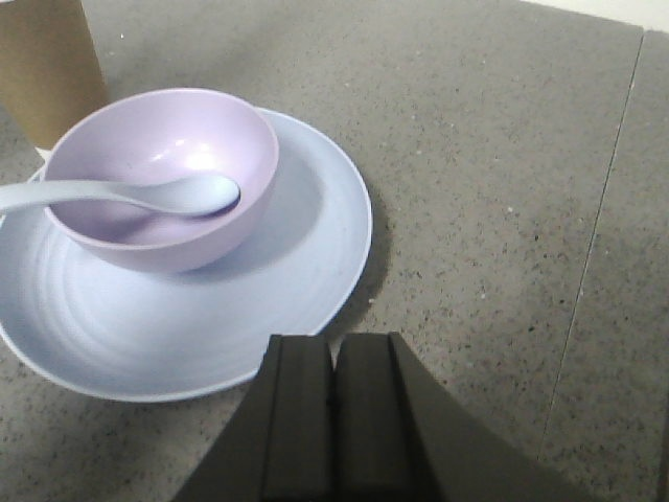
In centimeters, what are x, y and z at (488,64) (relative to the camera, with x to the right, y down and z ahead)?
(14.0, -15.6, 47.5)

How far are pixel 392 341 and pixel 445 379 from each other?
18.5 cm

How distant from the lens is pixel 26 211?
0.32 m

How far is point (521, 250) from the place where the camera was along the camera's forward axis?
1.100 ft

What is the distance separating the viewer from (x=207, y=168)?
357 millimetres

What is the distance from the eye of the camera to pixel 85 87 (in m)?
0.35

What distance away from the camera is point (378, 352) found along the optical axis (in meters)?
0.11

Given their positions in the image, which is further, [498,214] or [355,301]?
[498,214]

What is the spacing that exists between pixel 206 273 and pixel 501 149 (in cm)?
24.0

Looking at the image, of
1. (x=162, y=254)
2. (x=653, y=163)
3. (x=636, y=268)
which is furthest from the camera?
(x=653, y=163)

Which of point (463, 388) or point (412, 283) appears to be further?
point (412, 283)

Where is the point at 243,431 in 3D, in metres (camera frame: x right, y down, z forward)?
(-0.014, 0.030, 0.080)

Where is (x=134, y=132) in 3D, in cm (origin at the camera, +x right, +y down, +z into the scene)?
(-13.2, -6.7, 34.1)

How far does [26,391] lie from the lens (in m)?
0.27

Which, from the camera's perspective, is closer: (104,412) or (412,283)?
(104,412)

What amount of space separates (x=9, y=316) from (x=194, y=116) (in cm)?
16.2

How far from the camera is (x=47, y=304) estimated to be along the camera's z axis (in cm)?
29.3

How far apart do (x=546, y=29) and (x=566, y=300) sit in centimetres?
32.3

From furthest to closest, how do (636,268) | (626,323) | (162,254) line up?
(636,268) → (626,323) → (162,254)

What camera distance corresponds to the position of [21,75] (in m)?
0.32

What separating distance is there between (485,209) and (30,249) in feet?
0.95

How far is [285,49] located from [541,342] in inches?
13.65

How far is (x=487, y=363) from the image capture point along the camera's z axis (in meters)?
0.28
